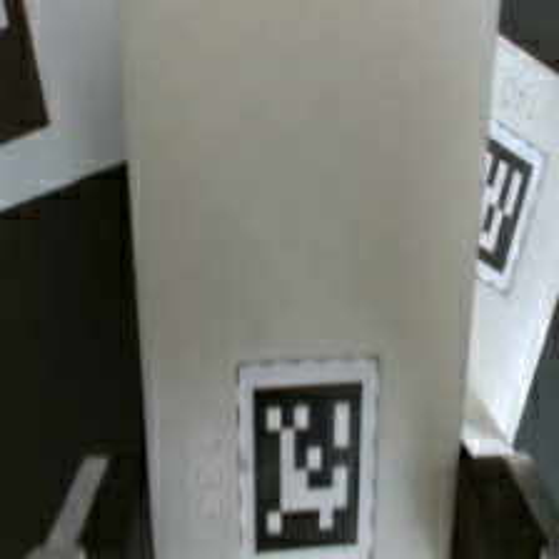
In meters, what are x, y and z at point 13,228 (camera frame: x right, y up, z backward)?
(-0.088, 0.009, -0.129)

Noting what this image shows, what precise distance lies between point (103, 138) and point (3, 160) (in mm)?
32

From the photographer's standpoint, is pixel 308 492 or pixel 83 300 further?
pixel 83 300

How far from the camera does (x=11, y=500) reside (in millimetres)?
144

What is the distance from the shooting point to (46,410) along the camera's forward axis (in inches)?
5.48

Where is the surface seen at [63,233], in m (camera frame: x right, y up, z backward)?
(-0.072, 0.008, -0.130)

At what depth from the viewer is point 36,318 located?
5.26 inches

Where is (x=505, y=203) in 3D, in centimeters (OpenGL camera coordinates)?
(7.0, 1.3, -12.5)

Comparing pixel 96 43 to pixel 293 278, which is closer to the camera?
pixel 293 278

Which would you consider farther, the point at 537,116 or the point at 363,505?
the point at 537,116

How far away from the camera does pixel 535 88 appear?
12.1cm

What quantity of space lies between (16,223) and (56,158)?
0.019 m

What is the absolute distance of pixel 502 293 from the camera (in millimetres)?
129

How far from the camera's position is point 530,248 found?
0.417 ft

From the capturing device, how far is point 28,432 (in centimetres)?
14.0

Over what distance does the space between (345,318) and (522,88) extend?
0.086 metres

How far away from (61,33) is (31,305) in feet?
0.170

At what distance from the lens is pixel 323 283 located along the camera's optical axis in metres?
0.072

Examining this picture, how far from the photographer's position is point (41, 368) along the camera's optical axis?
0.137m

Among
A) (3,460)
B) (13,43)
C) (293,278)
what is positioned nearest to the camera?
(293,278)

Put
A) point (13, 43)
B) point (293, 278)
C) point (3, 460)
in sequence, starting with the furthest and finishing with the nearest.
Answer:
point (3, 460)
point (13, 43)
point (293, 278)
